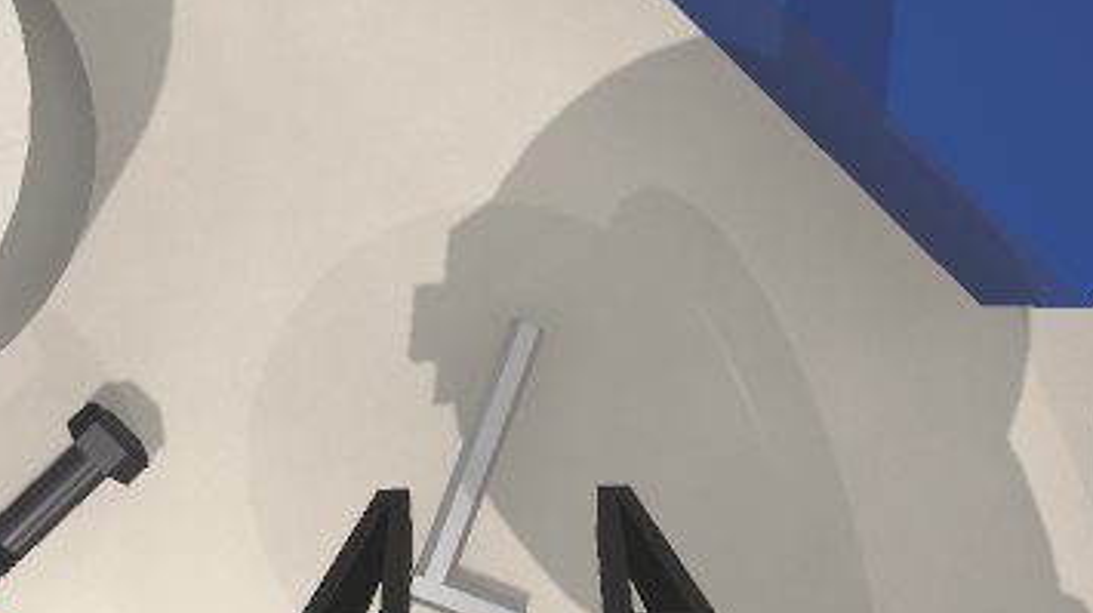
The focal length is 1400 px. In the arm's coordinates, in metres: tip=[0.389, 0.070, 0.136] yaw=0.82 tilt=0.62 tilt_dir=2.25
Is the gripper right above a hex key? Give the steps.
Hex key: pixel (469, 494)
Going straight down, the gripper lands at: (452, 433)
Error right in the image ≈ 0.002 m
Error up in the image ≈ -0.009 m
Image right, in the arm's axes = (cos(yaw), sin(yaw)) = (cos(0.82), sin(0.82)) = (0.682, 0.731)
Image up, in the arm's axes = (-sin(yaw), cos(yaw)) = (-0.731, 0.682)
Move = error right · image right + error up · image up = 0.002 · (0.682, 0.731) + (-0.009) · (-0.731, 0.682) = (0.008, -0.005) m
Target = tip + move = (0.389, 0.070) + (0.008, -0.005) = (0.397, 0.065) m
Length of the move = √(0.008² + (-0.005)²) = 0.009 m
Lined up (within 0.02 m)? 0.009 < 0.02, so yes
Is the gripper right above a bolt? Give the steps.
Bolt: pixel (7, 540)
Going straight down, the gripper lands at: (452, 433)
Error right in the image ≈ -0.072 m
Error up in the image ≈ -0.014 m
Image right, in the arm's axes = (cos(yaw), sin(yaw)) = (cos(0.82), sin(0.82)) = (0.682, 0.731)
Image up, in the arm's axes = (-sin(yaw), cos(yaw)) = (-0.731, 0.682)
Move = error right · image right + error up · image up = -0.072 · (0.682, 0.731) + (-0.014) · (-0.731, 0.682) = (-0.039, -0.062) m
Target = tip + move = (0.389, 0.070) + (-0.039, -0.062) = (0.350, 0.008) m
Length of the move = √((-0.039)² + (-0.062)²) = 0.073 m
Lined up (within 0.02 m)? 0.073 ≥ 0.02, so no
